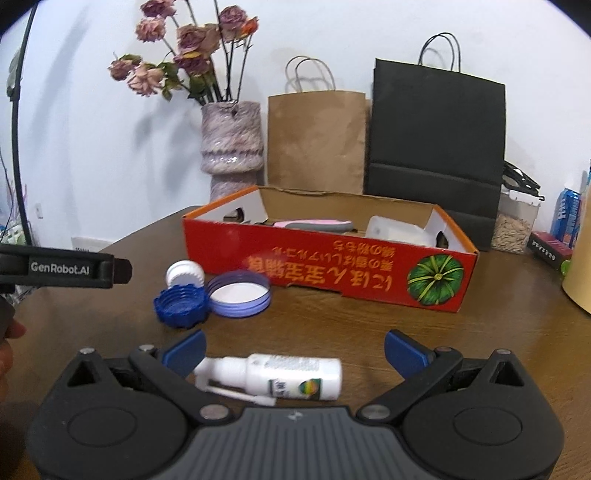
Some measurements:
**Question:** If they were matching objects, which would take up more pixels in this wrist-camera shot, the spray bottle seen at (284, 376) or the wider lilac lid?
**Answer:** the spray bottle

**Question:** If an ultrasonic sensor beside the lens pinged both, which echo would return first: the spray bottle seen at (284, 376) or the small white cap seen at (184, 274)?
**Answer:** the spray bottle

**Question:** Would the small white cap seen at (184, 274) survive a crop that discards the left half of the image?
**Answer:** no

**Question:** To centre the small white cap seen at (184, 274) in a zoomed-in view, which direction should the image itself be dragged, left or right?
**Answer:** right

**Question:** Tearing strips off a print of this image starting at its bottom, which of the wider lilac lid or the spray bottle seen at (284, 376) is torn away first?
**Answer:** the spray bottle

